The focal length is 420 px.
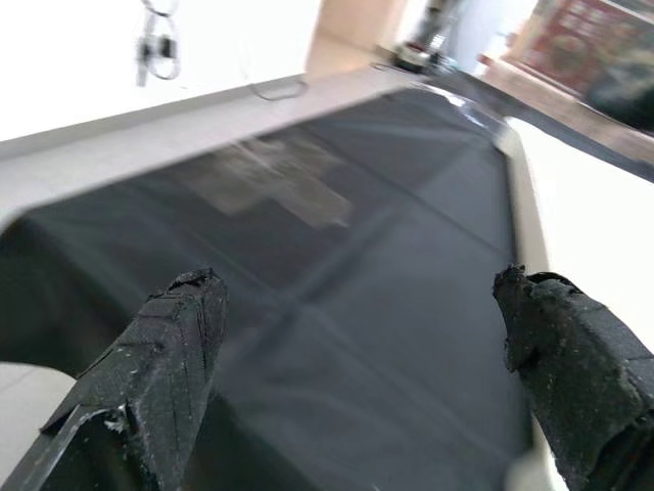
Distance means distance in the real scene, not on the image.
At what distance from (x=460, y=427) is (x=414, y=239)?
0.148 metres

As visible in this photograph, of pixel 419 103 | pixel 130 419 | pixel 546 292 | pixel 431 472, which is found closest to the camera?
pixel 130 419

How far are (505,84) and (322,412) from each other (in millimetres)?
1028

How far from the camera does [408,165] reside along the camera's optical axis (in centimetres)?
41.9

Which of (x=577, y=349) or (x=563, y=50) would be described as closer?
(x=577, y=349)

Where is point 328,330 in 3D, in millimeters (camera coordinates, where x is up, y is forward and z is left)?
(-50, 233, 0)

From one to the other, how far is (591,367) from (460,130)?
0.513 meters

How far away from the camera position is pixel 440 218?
1.194 feet

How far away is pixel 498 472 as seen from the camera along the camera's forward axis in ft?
0.666

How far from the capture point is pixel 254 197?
30.1 cm

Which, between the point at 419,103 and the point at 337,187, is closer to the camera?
the point at 337,187

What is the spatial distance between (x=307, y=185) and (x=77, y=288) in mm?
183

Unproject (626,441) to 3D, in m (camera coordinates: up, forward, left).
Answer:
(-0.029, 0.061, -0.044)

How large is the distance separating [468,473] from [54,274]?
0.738 ft

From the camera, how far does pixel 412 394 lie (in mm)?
220

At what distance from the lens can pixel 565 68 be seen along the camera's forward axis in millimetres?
953

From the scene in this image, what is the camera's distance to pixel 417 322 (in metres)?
0.261

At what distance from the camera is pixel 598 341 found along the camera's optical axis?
68 millimetres

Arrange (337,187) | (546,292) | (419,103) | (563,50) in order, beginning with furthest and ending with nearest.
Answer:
(563,50), (419,103), (337,187), (546,292)

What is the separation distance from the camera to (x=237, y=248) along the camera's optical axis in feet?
0.850

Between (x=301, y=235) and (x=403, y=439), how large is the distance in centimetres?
14.4

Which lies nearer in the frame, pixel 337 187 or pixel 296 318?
pixel 296 318

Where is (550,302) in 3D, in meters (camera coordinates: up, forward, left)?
(-0.012, 0.081, -0.044)
